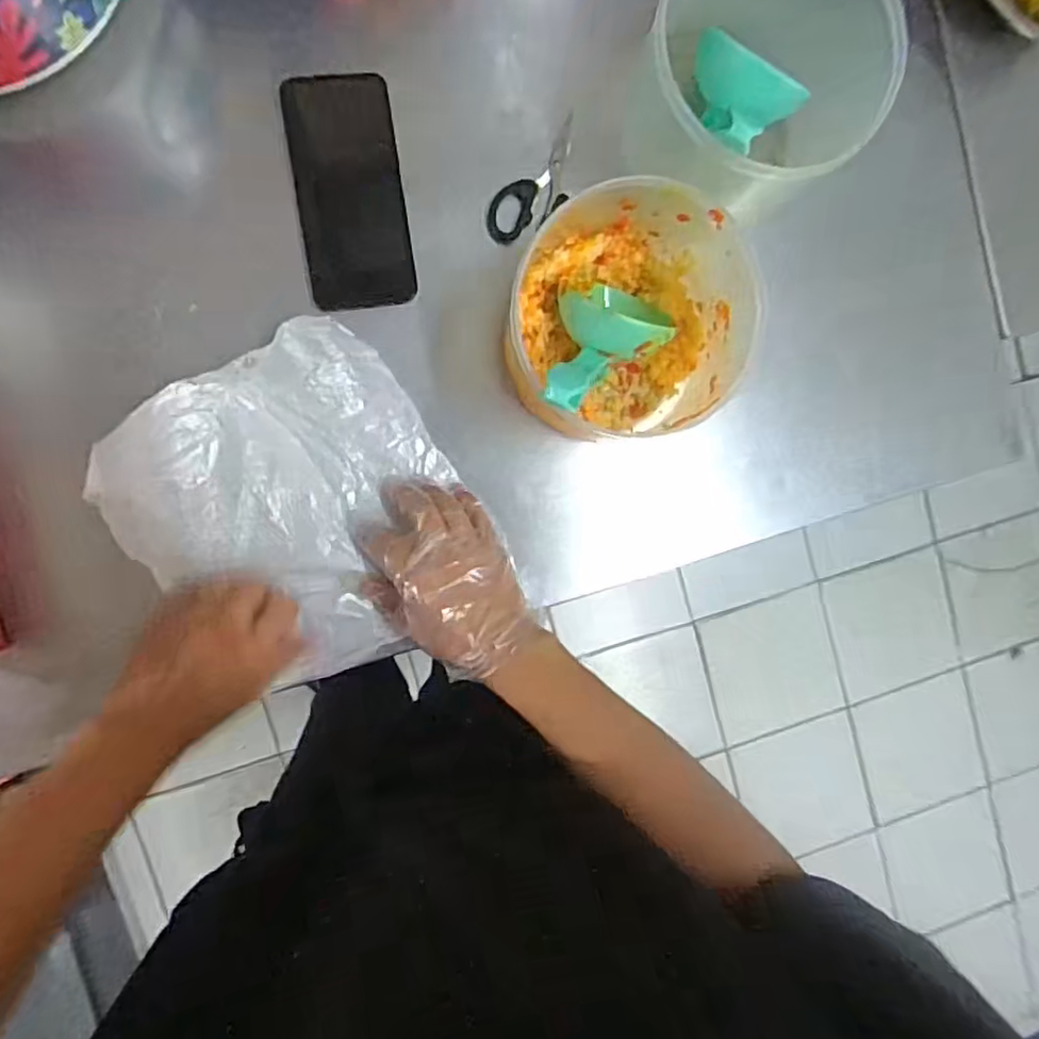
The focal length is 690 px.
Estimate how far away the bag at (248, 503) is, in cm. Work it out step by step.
Opposite edges: (191, 377), (392, 654)
Actual size across the line of sight ≈ 25.9 cm
Size in pixels = √((392 - 191)² + (654 - 377)²) = 342 px
Distance = focal length · actual size / size in pixels = 690 · 25.9 / 342 = 52.3 cm
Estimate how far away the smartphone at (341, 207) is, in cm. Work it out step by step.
Opposite edges: (330, 74), (368, 309)
Actual size across the line of sight ≈ 18.2 cm
Size in pixels = √((368 - 330)² + (309 - 74)²) = 238 px
Distance = focal length · actual size / size in pixels = 690 · 18.2 / 238 = 52.8 cm
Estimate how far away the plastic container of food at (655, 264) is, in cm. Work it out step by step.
Opposite edges: (632, 175), (632, 438)
Actual size across the line of sight ≈ 19.4 cm
Size in pixels = 438 - 175 = 263 px
Distance = focal length · actual size / size in pixels = 690 · 19.4 / 263 = 50.9 cm
